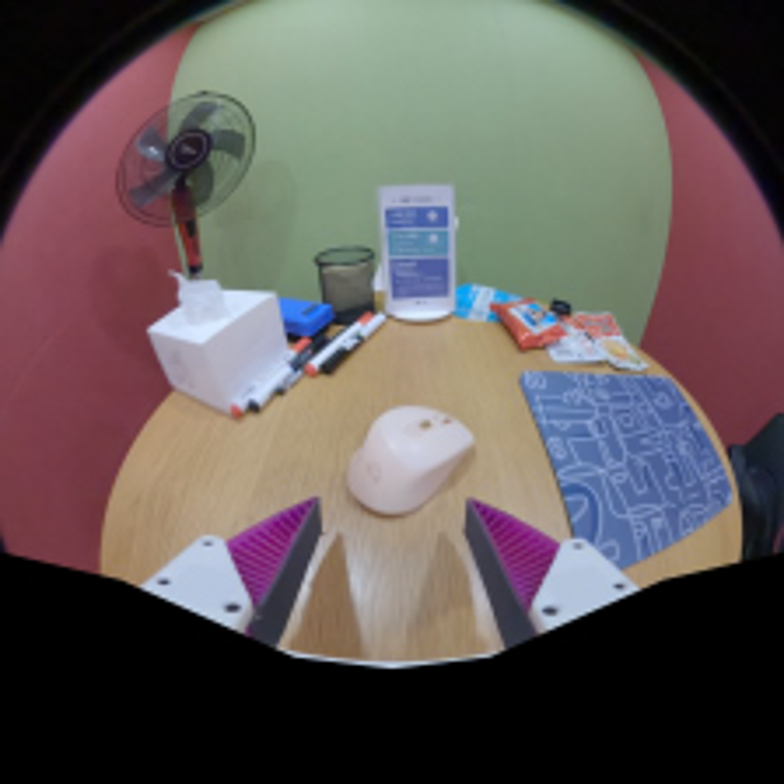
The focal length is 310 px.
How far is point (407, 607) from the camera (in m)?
0.165
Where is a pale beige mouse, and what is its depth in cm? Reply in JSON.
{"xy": [407, 453], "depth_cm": 21.9}
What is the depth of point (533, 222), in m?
1.006
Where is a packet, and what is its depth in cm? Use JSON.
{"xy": [530, 323], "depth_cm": 39.5}
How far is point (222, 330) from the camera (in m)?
0.267
